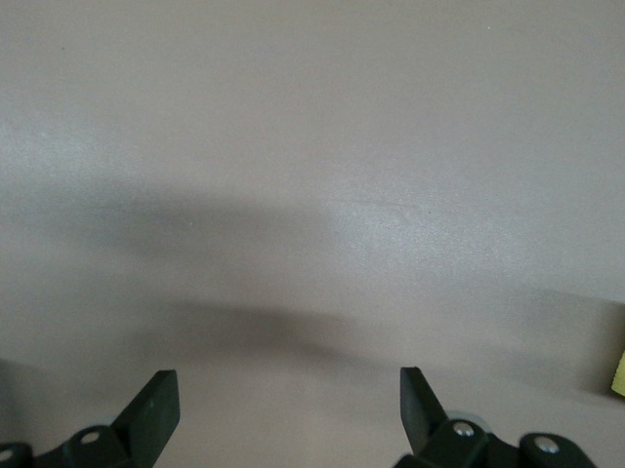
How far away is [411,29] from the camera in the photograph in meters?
0.231

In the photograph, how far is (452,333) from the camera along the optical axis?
0.776 feet

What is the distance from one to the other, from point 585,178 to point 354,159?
0.148 metres

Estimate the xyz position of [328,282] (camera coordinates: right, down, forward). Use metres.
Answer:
(0.008, 0.029, 0.233)

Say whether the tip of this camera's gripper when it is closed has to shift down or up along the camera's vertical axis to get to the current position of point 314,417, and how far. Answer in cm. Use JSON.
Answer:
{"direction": "down", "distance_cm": 5.4}

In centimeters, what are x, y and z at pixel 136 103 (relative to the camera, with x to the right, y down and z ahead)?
(-10.8, -8.0, 22.6)

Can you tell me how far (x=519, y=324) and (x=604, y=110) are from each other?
0.146m

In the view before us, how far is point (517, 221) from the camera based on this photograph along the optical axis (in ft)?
0.777

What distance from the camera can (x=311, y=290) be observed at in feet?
0.763

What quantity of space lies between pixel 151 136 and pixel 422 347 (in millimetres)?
211

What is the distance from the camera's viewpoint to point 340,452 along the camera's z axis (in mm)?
235

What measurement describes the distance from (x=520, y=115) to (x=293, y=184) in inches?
5.87

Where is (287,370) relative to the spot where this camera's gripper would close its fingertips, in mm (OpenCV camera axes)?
(-6, 23, 69)

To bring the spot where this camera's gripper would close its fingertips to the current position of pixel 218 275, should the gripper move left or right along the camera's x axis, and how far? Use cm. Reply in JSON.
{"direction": "left", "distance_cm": 4.8}

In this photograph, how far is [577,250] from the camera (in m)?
0.239

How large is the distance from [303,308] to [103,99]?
0.175 metres

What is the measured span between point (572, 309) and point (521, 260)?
0.152ft

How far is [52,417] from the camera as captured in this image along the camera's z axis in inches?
9.00

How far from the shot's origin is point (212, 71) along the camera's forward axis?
227 mm

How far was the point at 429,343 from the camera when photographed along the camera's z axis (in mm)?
236

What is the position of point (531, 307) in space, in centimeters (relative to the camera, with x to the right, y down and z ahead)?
(13.8, 4.6, 23.8)

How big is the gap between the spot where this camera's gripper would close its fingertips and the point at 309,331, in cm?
7.0
